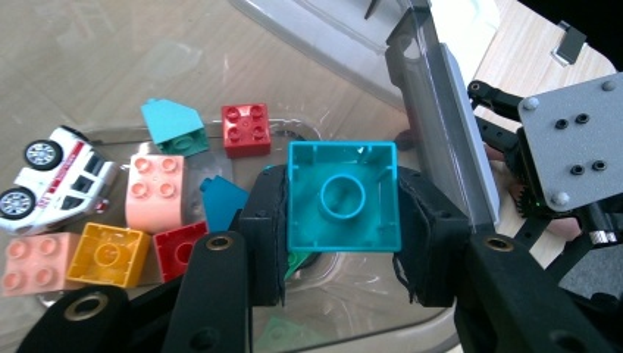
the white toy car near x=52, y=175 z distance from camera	172 millimetres
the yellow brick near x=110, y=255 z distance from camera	184 millimetres
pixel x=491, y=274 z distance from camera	62 millimetres
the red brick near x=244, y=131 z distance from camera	219 millimetres
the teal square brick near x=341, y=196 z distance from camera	102 millimetres
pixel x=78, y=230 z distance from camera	197 millimetres
